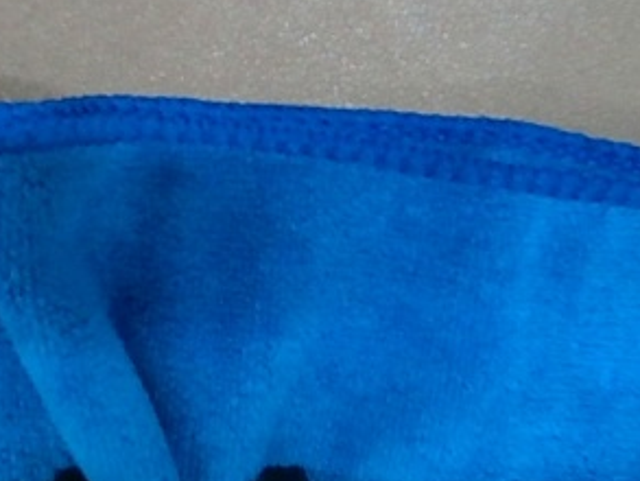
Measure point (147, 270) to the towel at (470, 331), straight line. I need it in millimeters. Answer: Somewhere around 54 millimeters.
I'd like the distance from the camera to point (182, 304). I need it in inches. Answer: Somewhere near 5.4 inches.
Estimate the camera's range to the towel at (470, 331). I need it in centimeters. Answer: Close to 14.3 centimeters.
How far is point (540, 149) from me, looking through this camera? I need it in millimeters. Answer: 140 millimeters or so.
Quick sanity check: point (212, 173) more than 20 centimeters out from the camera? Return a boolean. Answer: false
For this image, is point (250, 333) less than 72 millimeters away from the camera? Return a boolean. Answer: false
